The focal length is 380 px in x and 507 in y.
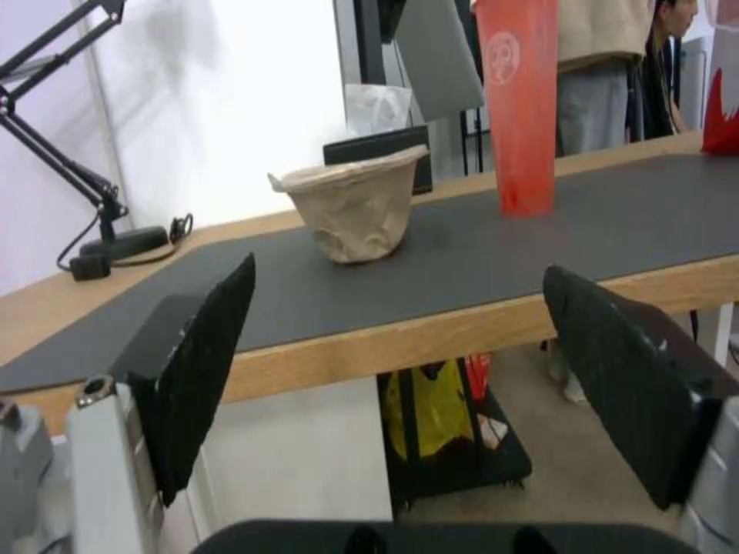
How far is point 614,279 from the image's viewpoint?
235 mm

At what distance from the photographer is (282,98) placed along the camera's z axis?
0.833m

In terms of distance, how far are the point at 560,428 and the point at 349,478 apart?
0.843m

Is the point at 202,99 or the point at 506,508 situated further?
the point at 506,508

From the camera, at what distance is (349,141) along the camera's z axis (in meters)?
0.704

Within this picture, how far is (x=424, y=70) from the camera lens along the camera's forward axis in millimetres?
1931

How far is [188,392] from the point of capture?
0.291 ft

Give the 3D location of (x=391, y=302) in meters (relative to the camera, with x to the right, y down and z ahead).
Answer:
(0.017, 0.013, 0.265)

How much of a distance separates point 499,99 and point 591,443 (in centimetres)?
124.1

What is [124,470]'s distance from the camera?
2.51 inches

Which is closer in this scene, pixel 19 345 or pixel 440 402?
pixel 19 345

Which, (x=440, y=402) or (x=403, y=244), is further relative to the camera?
(x=440, y=402)

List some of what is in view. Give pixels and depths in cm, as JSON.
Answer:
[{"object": "beige bowl", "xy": [356, 204], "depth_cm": 30.7}, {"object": "red cup", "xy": [519, 100], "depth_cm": 37.0}]

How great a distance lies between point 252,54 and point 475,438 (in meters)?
1.052

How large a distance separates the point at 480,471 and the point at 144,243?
39.76 inches

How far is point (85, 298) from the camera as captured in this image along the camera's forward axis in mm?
433

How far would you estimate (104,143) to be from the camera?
81.4cm

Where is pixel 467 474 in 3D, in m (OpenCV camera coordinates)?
(0.305, 0.451, 1.136)
